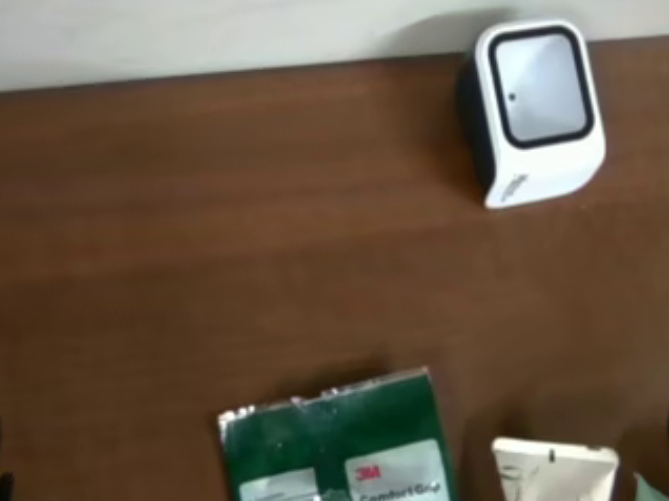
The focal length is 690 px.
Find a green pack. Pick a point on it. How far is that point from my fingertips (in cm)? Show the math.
Where the fingertips would meet: at (331, 400), depth: about 9.5 cm
Green pack: at (339, 464), depth: about 43.4 cm
Forward = object depth - fingertip depth = 43.4 - 9.5 = 33.9 cm
Right of the fingertips: about 0.2 cm
Down from the fingertips: about 16.1 cm
Total distance = sqrt(forward^2 + right^2 + down^2) = sqrt(33.9^2 + 0.2^2 + 16.1^2) = 37.5 cm
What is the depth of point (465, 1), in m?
0.53
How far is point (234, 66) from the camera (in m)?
0.56
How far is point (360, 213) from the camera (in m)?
0.53
